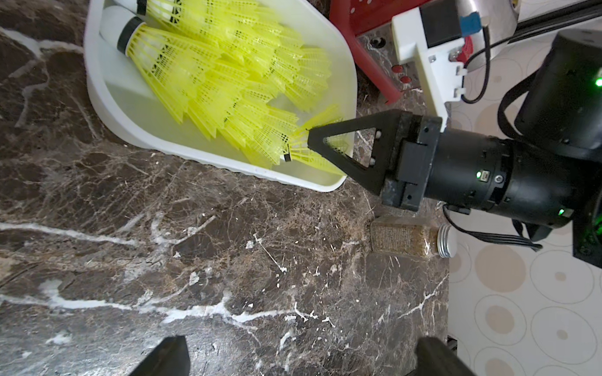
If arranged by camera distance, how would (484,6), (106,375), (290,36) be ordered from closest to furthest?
(106,375), (290,36), (484,6)

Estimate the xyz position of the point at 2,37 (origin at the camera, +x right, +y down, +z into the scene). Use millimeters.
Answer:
(-181, -85, 175)

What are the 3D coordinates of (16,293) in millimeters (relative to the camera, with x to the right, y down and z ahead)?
(-173, 60, 178)

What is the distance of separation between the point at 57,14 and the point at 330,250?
34.4 centimetres

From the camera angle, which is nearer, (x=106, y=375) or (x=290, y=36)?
(x=106, y=375)

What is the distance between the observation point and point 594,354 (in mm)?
594

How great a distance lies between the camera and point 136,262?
0.744ft

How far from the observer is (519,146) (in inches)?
8.56

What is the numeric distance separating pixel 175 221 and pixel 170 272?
0.04 m

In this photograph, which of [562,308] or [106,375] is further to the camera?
[562,308]

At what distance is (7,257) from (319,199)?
289 millimetres

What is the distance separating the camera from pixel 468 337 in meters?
0.74

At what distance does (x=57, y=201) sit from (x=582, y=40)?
34.1cm

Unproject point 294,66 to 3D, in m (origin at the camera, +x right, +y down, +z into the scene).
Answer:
(-0.007, -0.108, 0.275)

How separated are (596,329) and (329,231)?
0.63 m

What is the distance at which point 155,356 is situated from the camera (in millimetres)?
82

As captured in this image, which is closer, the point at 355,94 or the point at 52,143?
the point at 52,143

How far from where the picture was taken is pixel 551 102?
183 millimetres

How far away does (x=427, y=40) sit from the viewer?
0.22 meters

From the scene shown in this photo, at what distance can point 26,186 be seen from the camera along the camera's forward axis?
0.598 ft

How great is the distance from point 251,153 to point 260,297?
14.6 cm

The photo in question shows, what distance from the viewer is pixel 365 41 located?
14.92 inches

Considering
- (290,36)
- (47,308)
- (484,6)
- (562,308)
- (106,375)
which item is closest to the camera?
(47,308)
